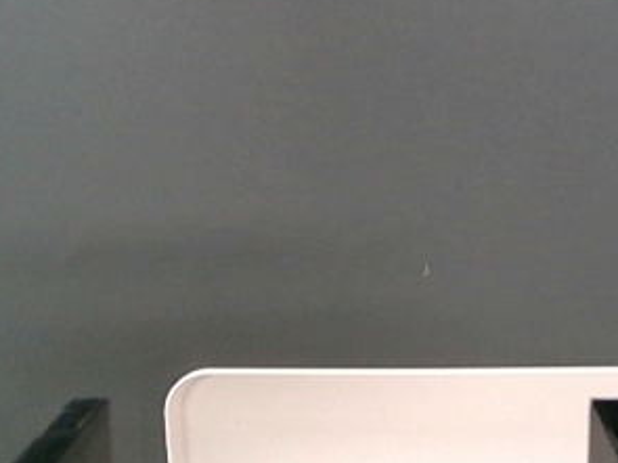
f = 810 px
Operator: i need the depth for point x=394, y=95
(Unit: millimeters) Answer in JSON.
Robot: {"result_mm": 551}
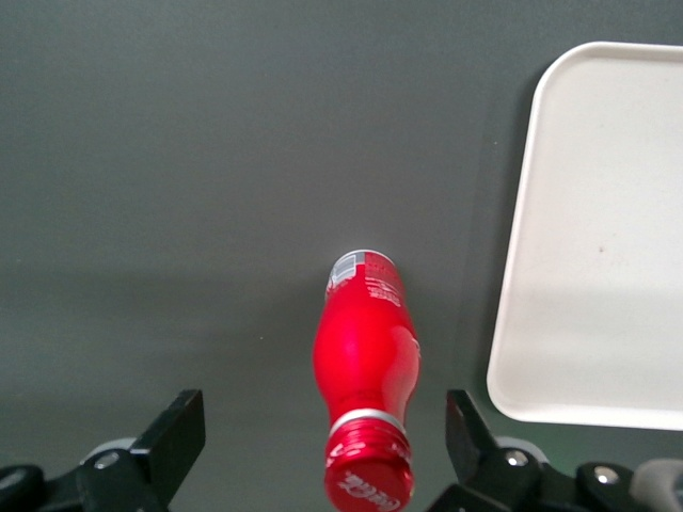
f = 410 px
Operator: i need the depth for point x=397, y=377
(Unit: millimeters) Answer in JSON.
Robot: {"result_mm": 166}
